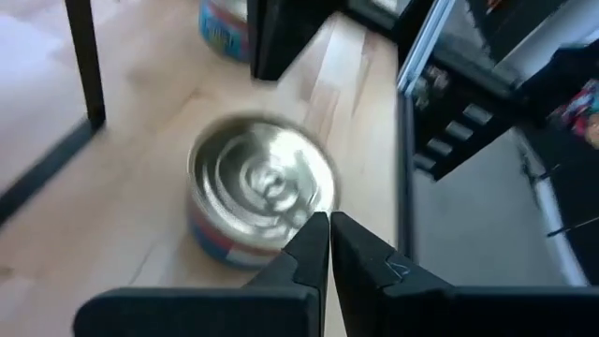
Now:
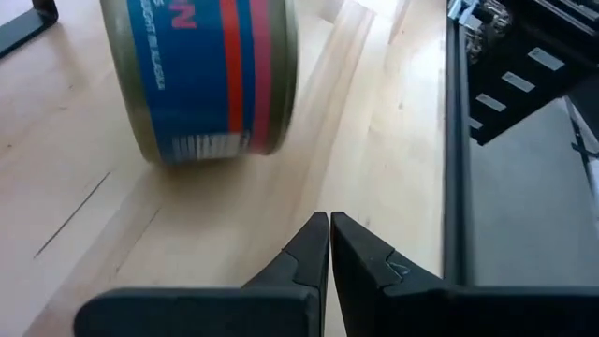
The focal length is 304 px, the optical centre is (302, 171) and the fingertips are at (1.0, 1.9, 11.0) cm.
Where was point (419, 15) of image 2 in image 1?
[374, 89]
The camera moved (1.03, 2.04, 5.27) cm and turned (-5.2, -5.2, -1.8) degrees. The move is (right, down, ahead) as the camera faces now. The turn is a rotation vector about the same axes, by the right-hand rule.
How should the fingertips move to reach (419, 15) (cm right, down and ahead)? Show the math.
In image 1: (374, 89)
Lens distortion: small
Without the rotation = (374, 89) rotated by (5.2, 5.2, 1.8) degrees = (410, 59)
Shift in y = 59 - 15 = 44 px
Pixels from centre = 59 - 171 = -112 px
Depth = (focal length * move down - pixels from centre * move ahead) / shift = (304 * 2.04 - (-112) * 5.27) / 44 = (620.16 - (-590.24)) / 44 = 1210.4 / 44 = 27.5 cm
Right of the camera ~ 10.8 cm
Down from the camera ~ -14.3 cm
From the fingertips = (right, down, depth) - fingertips = (10.8, -14.3, 27.5) - (1.0, 1.9, 11.0) = (9.8, -16.2, 16.5) cm
Between the fingers? no
